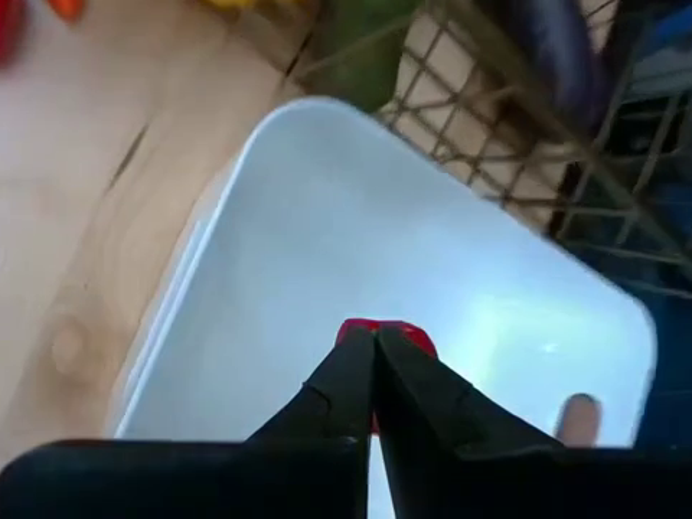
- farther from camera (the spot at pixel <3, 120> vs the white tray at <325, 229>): The white tray at <325, 229>
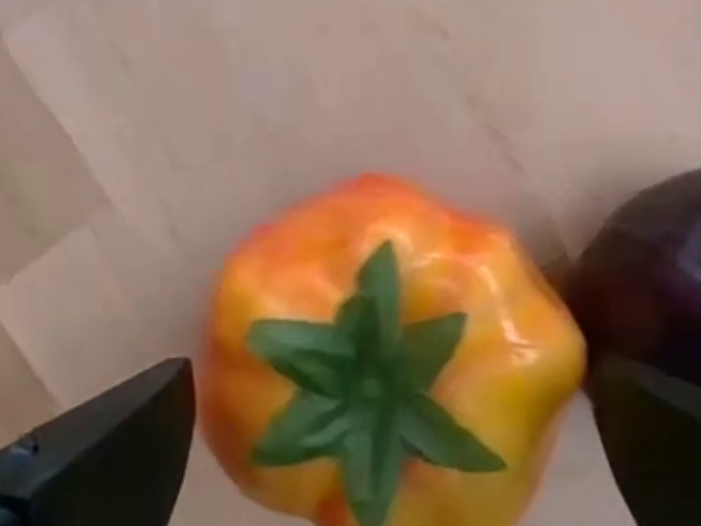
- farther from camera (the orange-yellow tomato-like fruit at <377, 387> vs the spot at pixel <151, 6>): The spot at pixel <151, 6>
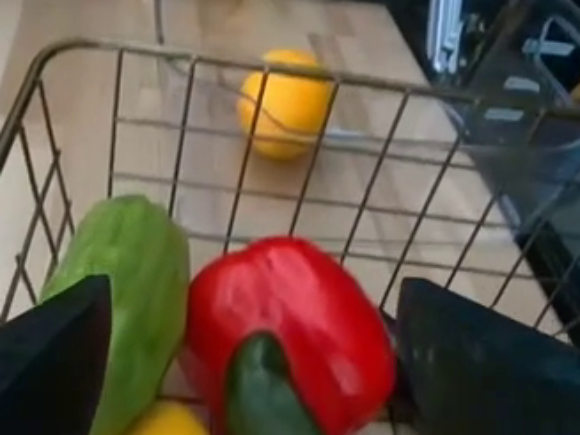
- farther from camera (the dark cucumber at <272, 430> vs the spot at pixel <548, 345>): The dark cucumber at <272, 430>
